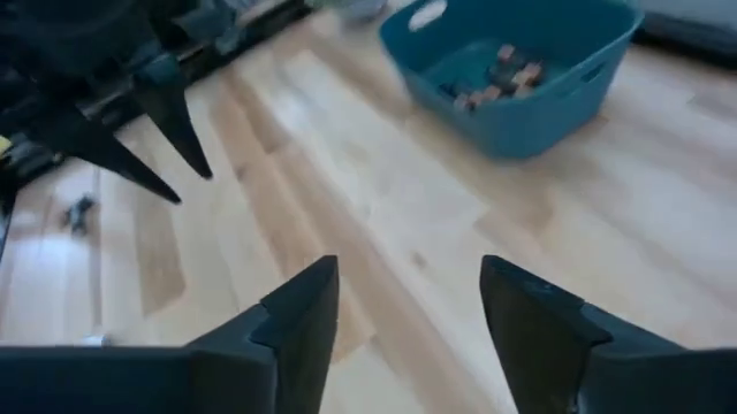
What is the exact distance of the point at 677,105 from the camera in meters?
0.306

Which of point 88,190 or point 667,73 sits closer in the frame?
point 667,73

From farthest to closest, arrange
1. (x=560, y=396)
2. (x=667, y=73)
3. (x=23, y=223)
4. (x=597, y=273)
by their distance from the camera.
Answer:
(x=23, y=223) → (x=667, y=73) → (x=597, y=273) → (x=560, y=396)

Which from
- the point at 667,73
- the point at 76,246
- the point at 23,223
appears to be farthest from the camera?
the point at 23,223

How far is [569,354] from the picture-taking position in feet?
0.213

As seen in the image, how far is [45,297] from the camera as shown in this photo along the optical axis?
408 millimetres

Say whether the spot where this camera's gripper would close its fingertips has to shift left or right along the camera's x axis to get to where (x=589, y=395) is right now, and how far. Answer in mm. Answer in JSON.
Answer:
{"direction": "right", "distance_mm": 25}

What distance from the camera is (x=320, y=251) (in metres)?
0.330

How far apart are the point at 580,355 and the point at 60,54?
27.0 centimetres

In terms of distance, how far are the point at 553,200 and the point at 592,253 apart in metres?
0.051

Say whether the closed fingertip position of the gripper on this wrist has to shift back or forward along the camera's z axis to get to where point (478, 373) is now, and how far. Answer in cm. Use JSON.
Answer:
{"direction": "forward", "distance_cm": 12.3}

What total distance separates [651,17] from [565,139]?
16.4cm

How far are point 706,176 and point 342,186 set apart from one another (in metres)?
0.289

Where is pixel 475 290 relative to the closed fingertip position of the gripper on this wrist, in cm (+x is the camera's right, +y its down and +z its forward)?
(6.2, 3.9, 15.6)

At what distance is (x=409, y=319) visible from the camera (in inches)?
10.53

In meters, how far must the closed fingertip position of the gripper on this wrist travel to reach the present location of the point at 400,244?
0.200

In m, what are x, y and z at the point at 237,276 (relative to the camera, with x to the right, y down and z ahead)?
(-0.125, 0.062, 0.342)

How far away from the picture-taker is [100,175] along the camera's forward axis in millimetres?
539

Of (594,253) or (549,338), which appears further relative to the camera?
(594,253)

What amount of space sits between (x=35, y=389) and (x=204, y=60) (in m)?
0.695

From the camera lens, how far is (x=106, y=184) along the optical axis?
518 millimetres

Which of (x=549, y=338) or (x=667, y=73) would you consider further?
(x=667, y=73)

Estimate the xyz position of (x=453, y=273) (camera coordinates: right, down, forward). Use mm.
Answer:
(60, 48, 279)

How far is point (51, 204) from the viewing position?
53.1 cm

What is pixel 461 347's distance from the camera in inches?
9.64

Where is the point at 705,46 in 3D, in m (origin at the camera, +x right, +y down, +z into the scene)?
(0.280, -0.138, 0.312)

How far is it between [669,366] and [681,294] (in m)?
0.235
